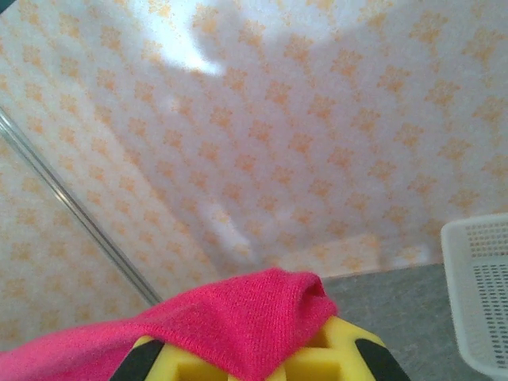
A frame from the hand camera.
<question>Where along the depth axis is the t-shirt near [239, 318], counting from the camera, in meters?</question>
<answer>0.072 meters.</answer>
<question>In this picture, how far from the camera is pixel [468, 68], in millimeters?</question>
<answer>536 millimeters.</answer>
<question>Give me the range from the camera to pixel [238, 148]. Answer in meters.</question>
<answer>0.726 meters.</answer>
